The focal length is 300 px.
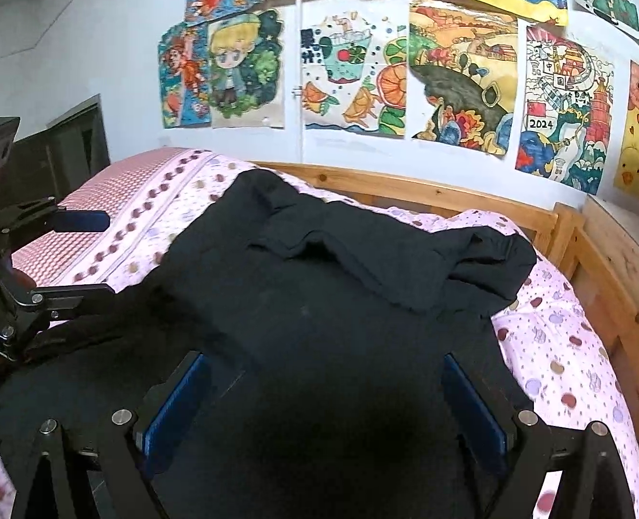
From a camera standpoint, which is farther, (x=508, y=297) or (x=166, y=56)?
(x=166, y=56)

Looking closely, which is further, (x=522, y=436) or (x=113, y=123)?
(x=113, y=123)

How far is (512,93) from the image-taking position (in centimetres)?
48.4

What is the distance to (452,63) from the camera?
0.51 metres

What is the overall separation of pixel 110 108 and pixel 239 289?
1.28 meters

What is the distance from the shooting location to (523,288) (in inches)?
13.93

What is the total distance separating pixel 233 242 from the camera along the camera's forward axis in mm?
406

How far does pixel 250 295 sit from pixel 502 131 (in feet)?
2.12

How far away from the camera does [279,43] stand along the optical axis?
621 millimetres

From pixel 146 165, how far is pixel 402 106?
1.970ft

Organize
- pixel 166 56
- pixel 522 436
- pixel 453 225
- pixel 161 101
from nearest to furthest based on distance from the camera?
pixel 522 436 < pixel 453 225 < pixel 166 56 < pixel 161 101

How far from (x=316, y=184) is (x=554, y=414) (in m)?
0.69

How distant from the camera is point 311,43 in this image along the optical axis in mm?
598

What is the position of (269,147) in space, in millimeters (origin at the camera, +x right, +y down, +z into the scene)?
(-146, -325, 810)

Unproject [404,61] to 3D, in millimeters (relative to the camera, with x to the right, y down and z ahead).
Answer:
(193, -457, 550)

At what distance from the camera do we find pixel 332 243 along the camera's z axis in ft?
1.02

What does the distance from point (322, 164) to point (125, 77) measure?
0.93 metres

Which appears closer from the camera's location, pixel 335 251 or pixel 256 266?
pixel 335 251

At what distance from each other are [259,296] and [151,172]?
42.6 cm

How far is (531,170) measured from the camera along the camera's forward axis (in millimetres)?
561

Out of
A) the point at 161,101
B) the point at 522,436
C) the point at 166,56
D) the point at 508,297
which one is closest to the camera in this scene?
the point at 522,436

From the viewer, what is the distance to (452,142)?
617 millimetres

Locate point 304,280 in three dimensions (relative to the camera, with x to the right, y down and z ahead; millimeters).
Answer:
(-16, 23, 329)
